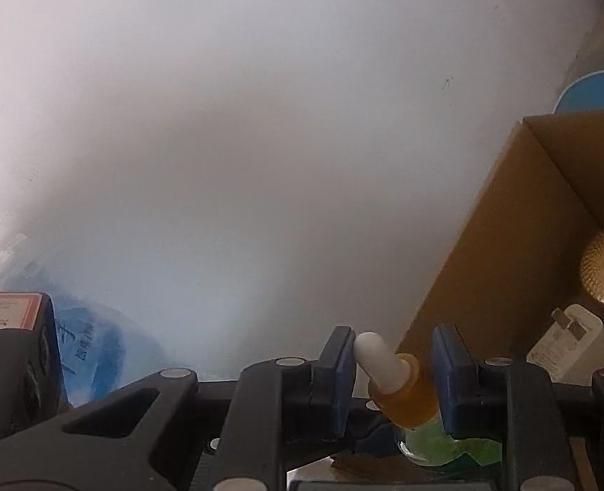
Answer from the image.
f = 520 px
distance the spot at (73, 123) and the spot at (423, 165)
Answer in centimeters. The distance of the spot at (73, 123) from the spot at (423, 165) is about 61.8 centimeters.
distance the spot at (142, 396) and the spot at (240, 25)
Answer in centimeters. The distance of the spot at (142, 396) from the spot at (240, 25) is about 78.1 centimeters.
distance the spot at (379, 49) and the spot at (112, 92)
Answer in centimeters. The distance of the spot at (379, 49) from the spot at (112, 92) is about 46.7 centimeters.
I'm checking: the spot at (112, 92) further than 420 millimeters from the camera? yes
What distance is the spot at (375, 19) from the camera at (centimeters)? The estimated depth of the spot at (375, 19) from the camera is 87.6 centimeters.
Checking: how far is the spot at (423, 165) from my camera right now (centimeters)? The camera sees the spot at (423, 165) at a depth of 96.3 centimeters.
